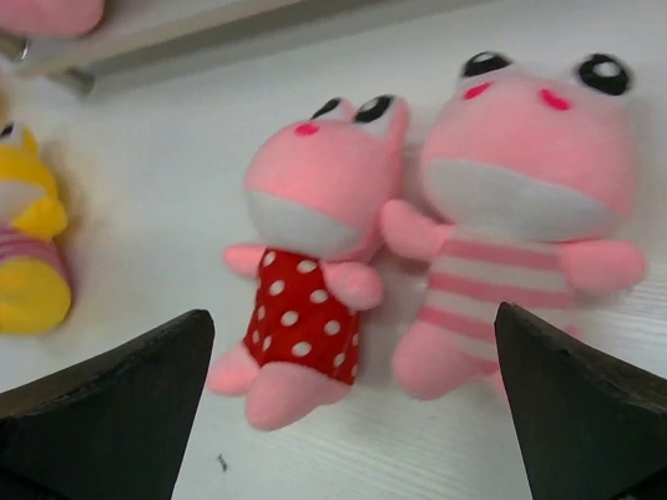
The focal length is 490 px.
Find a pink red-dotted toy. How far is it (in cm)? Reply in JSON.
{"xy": [322, 180], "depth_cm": 25.7}
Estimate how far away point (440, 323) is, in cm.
24.4
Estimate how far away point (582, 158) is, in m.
0.215
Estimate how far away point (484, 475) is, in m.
0.281
